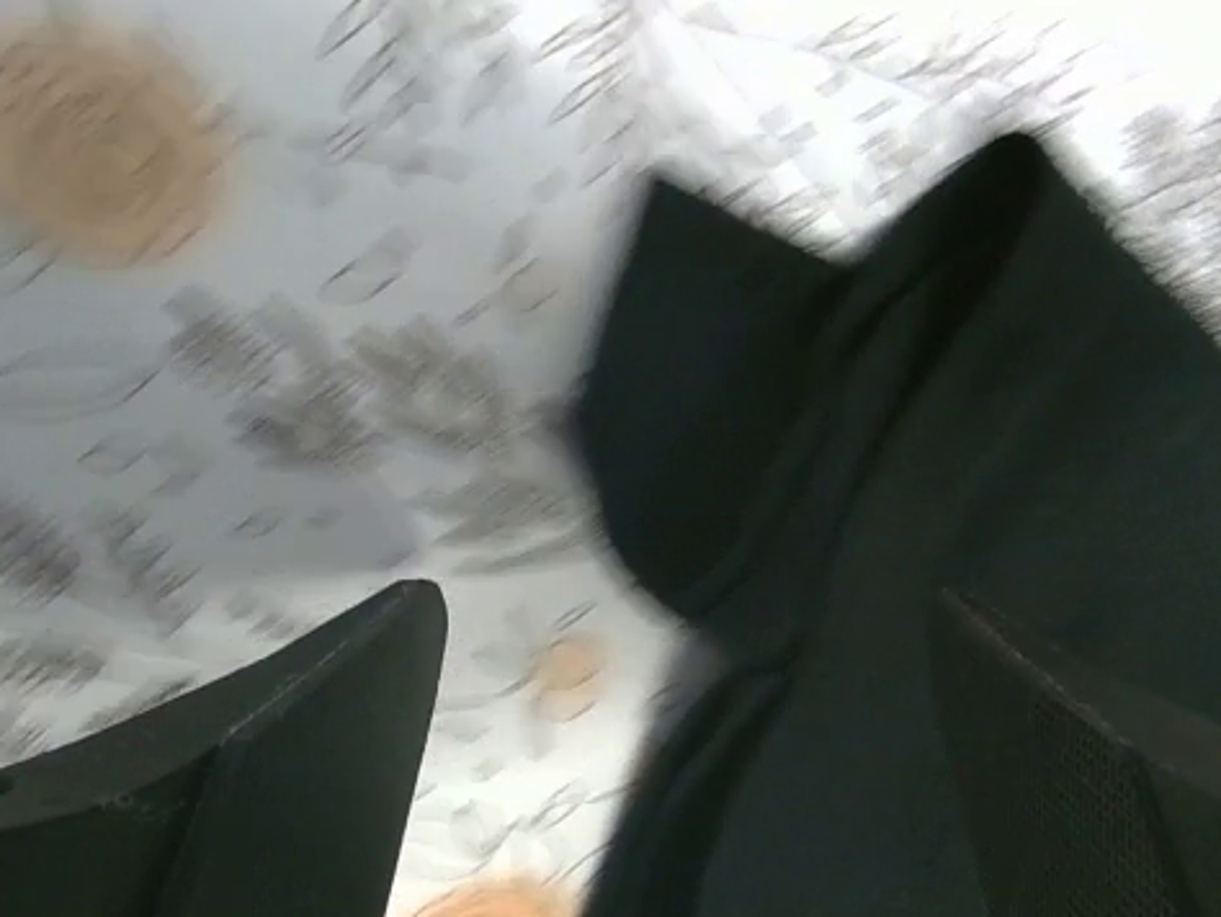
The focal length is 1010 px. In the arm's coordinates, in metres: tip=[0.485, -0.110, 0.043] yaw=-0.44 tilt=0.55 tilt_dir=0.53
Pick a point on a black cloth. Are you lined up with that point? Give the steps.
Black cloth: pixel (1039, 549)
Where the gripper would land: (633, 535)
Error right in the image ≈ 0.080 m
Error up in the image ≈ -0.014 m
Image right, in the arm's axes = (cos(yaw), sin(yaw)) = (cos(-0.44), sin(-0.44)) = (0.905, -0.426)
Image up, in the arm's axes = (-sin(yaw), cos(yaw)) = (0.426, 0.905)
Move = error right × image right + error up × image up = 0.080 × (0.905, -0.426) + (-0.014) × (0.426, 0.905) = (0.066, -0.047) m
New position = tip + move = (0.485, -0.110) + (0.066, -0.047) = (0.551, -0.157) m
Distance to move = √(0.066² + (-0.047)²) = 0.081 m
Lined up (within 0.02 m)? 0.081 ≥ 0.02, so no
